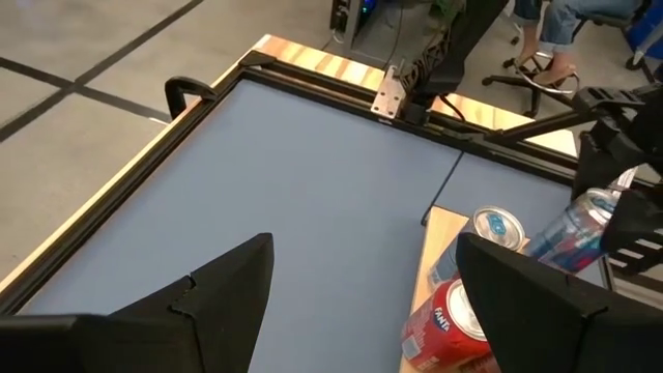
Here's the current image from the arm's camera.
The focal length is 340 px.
Query: What move do the gripper fingers need, in their own frame, to reach the canned beverage at [442, 338]?
Result: 3.3 inches to the right, 6.5 inches down, 5.3 inches forward
Query: fingertips to the silver-and-blue can at [565, 247], forward component along the gripper's axis only?
Result: 7.4 inches
Query: Is the silver-and-blue can at [565, 247] right of the gripper or left of it?
Result: right
